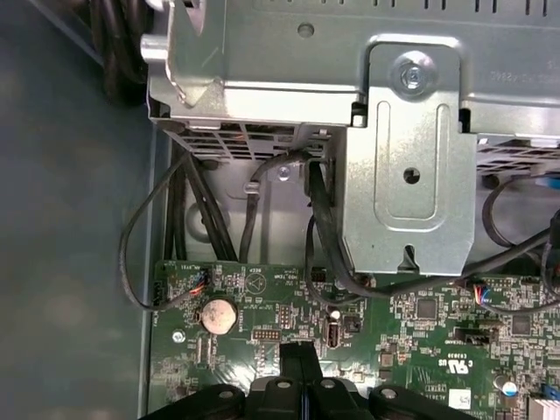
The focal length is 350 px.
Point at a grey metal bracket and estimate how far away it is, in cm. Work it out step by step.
Location: (409, 165)
Endpoints: (404, 251), (411, 37)
Size in pixels = √((411 - 404)² + (251 - 37)²) = 214 px
Real size ≈ 7.8 cm
Distance from the camera = focal length × real size / size in pixels = 350 × 7.8 / 214 = 12.8 cm
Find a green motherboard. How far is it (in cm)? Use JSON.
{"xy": [429, 341], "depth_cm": 20.5}
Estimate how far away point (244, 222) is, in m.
0.222
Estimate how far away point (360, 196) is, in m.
0.125
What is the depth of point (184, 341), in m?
0.204
